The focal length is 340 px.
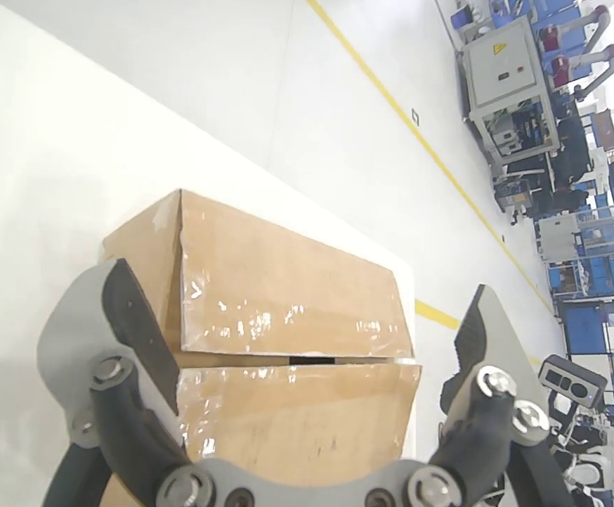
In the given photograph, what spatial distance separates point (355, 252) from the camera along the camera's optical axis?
2.287ft

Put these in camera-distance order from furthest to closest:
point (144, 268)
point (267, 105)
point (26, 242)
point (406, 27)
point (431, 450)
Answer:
1. point (406, 27)
2. point (431, 450)
3. point (267, 105)
4. point (26, 242)
5. point (144, 268)

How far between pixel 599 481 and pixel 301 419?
3419 millimetres

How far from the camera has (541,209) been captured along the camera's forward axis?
5.293 metres

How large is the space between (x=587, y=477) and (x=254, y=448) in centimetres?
342.3

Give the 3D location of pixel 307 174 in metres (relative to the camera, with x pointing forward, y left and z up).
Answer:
(1.638, -0.002, 0.380)

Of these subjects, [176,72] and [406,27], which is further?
[406,27]

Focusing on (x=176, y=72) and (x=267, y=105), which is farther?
(x=267, y=105)

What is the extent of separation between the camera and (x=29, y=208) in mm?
307

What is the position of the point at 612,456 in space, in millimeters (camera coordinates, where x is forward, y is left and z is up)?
(2105, -2177, -1434)

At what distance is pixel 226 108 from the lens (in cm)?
133.2

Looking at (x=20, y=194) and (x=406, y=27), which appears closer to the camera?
(x=20, y=194)

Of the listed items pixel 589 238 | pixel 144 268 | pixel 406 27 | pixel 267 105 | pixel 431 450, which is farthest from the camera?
pixel 589 238

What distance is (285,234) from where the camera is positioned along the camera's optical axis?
26.2cm

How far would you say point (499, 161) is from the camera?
4.759m

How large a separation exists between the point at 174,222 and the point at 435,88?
12.825 feet

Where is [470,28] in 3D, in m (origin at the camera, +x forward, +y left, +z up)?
(4.574, -2.260, 3.114)

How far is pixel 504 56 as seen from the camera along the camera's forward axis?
398.5cm

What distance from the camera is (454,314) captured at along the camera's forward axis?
2785mm

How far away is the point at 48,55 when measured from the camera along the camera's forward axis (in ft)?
1.123

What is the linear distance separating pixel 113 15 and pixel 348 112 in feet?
4.260

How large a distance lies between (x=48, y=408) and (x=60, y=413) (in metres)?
0.011

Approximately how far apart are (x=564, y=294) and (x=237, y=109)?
9367mm
